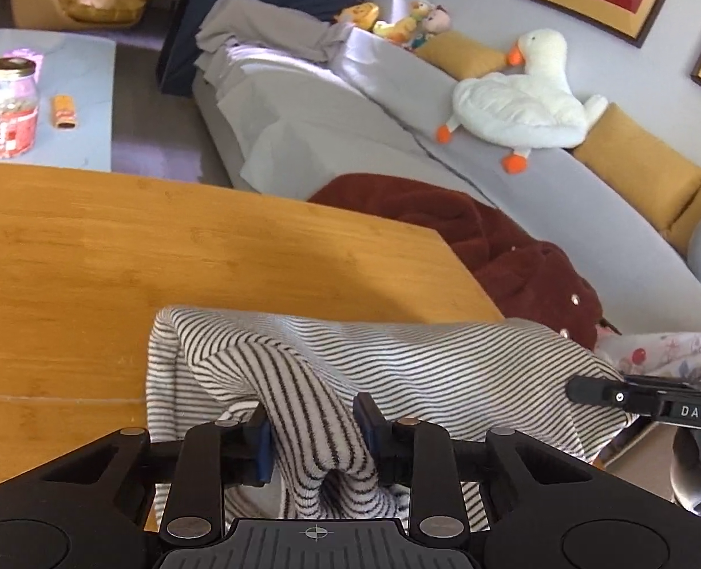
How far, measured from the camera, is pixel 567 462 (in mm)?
79

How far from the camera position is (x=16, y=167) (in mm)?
310

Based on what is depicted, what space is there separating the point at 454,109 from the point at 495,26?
62.0 cm

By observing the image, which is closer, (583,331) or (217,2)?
(583,331)

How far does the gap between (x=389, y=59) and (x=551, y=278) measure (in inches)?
58.71

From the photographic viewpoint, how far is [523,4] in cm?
140.8

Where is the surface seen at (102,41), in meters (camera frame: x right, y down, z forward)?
(-0.834, -0.859, 1.126)

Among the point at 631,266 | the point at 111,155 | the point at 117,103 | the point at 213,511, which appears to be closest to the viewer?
the point at 213,511

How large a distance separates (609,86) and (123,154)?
176.2cm

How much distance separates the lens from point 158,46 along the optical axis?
2780 millimetres

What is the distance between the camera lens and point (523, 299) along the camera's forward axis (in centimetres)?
57.1

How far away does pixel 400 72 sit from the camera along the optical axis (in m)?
1.66

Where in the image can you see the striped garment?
[313,357]

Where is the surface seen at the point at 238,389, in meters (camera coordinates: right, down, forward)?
(-0.042, 0.040, 0.156)

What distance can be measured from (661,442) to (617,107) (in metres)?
1.16

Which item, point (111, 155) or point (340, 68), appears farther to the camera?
point (340, 68)

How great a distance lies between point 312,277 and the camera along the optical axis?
1.299 ft

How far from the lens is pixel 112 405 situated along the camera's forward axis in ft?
0.68
